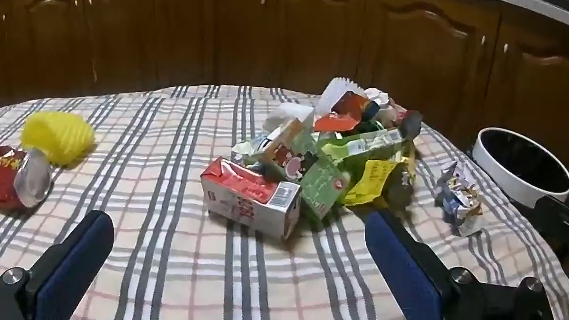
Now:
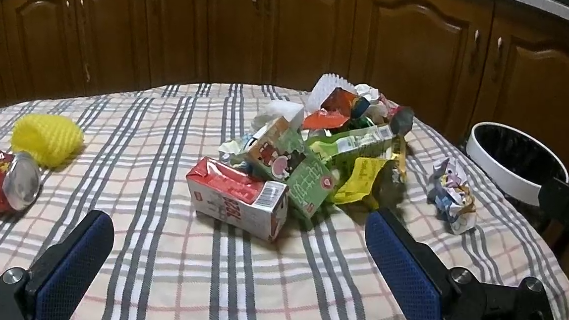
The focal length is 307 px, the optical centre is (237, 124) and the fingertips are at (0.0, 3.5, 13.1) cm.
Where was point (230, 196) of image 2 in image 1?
[245, 196]
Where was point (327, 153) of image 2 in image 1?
[338, 155]
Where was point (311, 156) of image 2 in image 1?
[323, 157]
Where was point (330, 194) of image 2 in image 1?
[341, 195]
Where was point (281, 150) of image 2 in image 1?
[295, 151]
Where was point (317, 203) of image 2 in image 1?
[329, 204]
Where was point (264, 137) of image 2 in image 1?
[279, 138]
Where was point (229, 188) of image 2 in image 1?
[243, 188]
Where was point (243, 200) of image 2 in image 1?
[257, 200]
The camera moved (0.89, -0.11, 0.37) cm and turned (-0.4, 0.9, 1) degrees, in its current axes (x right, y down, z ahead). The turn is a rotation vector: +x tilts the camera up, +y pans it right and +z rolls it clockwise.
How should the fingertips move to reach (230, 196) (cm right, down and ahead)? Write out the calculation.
Same point in image 1: (245, 196)
Lens distortion: small
Corrected for the turn = (245, 196) rotated by (0.4, -0.9, -1) degrees = (241, 194)
Shift in x = 241 − 230 = 11 px
Pixels from centre = 241 − 237 = 4 px
Depth = (focal length × move right − pixels from centre × move ahead) / shift = (307 × 0.89 − 4 × 0.37) / 11 = (273.23 − 1.48) / 11 = 271.75 / 11 = 24.7 cm
Right of the camera ≈ -0.6 cm
Down from the camera ≈ 6.0 cm
Offset = (right, down, depth) − fingertips = (-0.6, 6.0, 24.7) − (0.0, 3.5, 13.1) = (-0.6, 2.5, 11.6) cm
Between the fingers? no
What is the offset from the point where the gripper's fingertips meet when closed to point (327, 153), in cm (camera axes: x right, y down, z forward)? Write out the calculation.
Same point in image 1: (338, 155)
Lens distortion: small
Corrected for the turn = (338, 155) rotated by (0.4, -0.9, -1) degrees = (333, 151)
Shift in x = 333 − 327 = 6 px, too small to triangulate
Depth by eye ≈ 32.4 cm
Right of the camera ≈ 9.9 cm
Down from the camera ≈ 3.2 cm
Offset = (right, down, depth) − fingertips = (9.9, 3.2, 32.4) − (0.0, 3.5, 13.1) = (9.9, -0.3, 19.3) cm
Between the fingers? no
